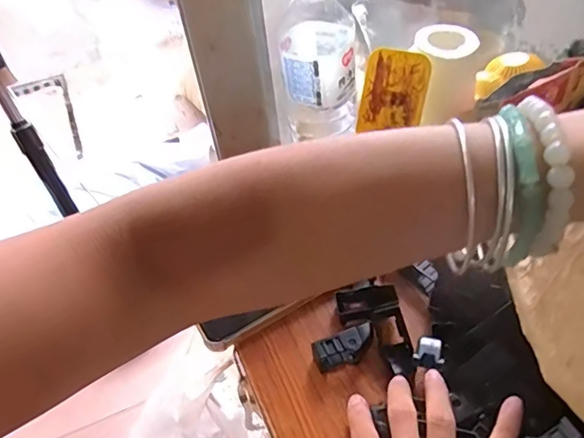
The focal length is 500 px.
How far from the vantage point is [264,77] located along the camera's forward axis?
0.481 metres

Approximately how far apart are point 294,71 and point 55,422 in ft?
2.933

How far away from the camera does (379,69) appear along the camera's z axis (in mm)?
460

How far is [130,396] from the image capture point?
102.7cm

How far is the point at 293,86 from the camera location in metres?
0.444

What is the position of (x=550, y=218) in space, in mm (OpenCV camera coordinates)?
(87, 0, 167)

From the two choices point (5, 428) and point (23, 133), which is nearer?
point (5, 428)

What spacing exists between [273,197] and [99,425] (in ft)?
3.326

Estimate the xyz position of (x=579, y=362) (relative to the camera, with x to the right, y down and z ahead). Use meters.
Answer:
(0.144, 0.072, 0.249)

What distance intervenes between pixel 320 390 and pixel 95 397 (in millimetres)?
795

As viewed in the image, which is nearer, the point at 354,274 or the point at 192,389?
the point at 354,274

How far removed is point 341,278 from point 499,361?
0.610 ft

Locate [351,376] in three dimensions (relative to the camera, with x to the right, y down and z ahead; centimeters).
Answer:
(4.5, 12.0, 37.8)

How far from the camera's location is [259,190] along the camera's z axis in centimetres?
18.5

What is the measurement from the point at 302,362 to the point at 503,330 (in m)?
0.149

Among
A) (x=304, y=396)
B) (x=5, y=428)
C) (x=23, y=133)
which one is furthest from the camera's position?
(x=23, y=133)

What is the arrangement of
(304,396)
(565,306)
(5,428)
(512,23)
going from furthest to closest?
(512,23), (304,396), (565,306), (5,428)

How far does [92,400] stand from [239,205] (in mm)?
975

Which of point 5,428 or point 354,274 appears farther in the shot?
point 354,274

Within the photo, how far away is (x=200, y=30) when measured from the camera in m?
0.423

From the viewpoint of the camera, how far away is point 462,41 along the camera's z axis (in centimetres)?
49.9

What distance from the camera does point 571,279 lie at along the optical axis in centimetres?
25.3

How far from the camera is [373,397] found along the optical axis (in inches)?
14.02
